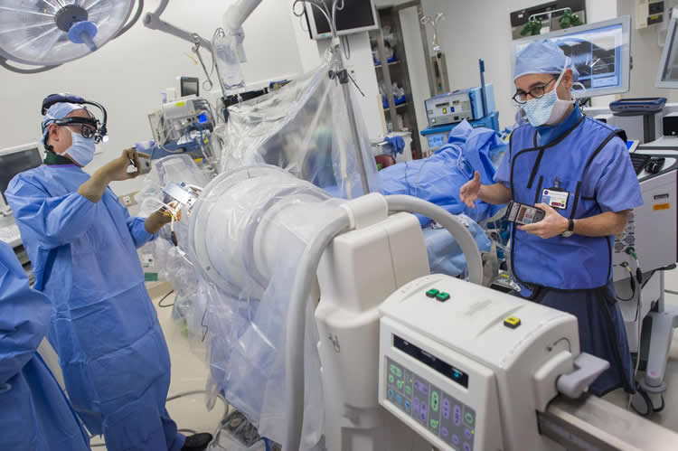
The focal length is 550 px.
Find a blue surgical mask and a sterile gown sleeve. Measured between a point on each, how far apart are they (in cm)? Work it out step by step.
Blue surgical mask: at (547, 107), depth ≈ 204.3 cm
Sterile gown sleeve: at (51, 212), depth ≈ 218.1 cm
Offset in the image plane ≈ 195.7 cm
Depth offset = 218.1 - 204.3 = 13.8 cm
Straight-line distance = sqrt(offset in the image plane^2 + depth offset^2) = sqrt(195.7^2 + 13.8^2) = 196.2 cm
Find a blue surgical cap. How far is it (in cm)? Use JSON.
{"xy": [541, 60], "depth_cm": 206.3}
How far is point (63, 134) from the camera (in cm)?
241.8
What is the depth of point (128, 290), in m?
2.44
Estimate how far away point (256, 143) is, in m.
2.61
